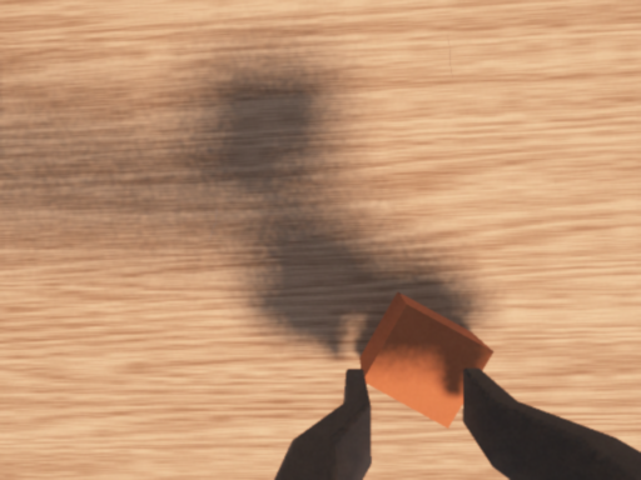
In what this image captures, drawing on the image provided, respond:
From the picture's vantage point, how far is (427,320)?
17.0cm

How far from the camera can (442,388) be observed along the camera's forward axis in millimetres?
171

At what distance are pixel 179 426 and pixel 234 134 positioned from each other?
0.151 m

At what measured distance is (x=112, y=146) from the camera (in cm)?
20.0

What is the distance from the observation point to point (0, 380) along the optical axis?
210mm

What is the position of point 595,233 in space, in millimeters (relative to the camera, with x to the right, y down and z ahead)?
(130, -3, 191)

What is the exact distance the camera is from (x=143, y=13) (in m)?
0.196

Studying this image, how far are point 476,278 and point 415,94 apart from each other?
93 millimetres

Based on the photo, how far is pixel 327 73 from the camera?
0.193m

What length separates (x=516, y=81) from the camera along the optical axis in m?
0.189

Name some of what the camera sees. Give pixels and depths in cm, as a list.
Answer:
- block (422, 359): 17.1 cm

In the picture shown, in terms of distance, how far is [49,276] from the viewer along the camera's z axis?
206 millimetres

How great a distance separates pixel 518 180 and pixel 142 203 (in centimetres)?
18.3

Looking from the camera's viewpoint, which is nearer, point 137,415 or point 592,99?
point 592,99

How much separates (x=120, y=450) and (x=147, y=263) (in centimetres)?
9.9

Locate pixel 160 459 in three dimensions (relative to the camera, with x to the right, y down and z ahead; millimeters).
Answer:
(-82, 113, 209)
